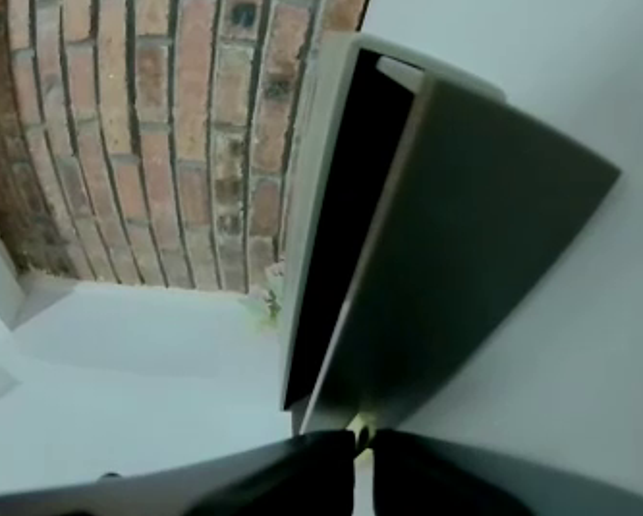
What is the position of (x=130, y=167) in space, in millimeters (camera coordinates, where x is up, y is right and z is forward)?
(153, -317, 442)

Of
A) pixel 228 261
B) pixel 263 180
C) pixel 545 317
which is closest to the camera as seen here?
pixel 545 317

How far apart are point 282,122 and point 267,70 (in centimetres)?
7.5

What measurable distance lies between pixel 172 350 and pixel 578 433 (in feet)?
2.064

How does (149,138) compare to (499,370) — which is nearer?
(499,370)

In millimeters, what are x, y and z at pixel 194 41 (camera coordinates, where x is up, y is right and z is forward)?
(284, -173, 332)

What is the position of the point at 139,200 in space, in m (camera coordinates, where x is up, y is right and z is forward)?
(0.106, -0.322, 0.483)

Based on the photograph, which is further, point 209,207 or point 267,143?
point 209,207

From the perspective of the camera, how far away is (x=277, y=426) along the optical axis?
48.9 cm

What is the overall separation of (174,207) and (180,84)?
208mm

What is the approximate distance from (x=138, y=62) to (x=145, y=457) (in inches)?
25.33

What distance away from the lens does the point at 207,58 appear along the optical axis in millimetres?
348

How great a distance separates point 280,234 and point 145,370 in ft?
1.213

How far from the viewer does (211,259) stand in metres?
0.580

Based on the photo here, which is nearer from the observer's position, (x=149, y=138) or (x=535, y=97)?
(x=535, y=97)

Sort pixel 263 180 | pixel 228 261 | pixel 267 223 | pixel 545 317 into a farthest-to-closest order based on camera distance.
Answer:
pixel 228 261
pixel 267 223
pixel 263 180
pixel 545 317

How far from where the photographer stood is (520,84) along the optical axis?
0.238 feet

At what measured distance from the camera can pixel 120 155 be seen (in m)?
0.428

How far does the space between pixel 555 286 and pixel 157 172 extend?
0.536 metres

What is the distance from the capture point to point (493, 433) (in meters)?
0.070

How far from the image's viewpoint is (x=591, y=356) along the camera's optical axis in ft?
0.148

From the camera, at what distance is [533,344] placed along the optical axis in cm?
6.1

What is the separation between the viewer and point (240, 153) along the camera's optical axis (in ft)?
1.444
